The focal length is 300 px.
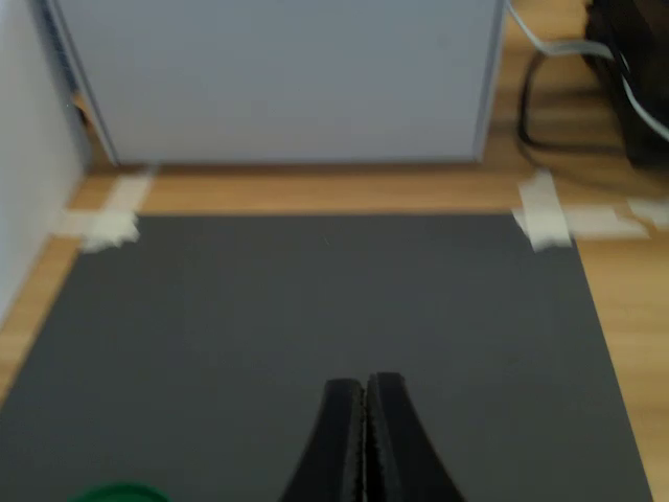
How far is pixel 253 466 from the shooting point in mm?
233

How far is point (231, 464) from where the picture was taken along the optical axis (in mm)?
226

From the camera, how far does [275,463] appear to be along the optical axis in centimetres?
24.6
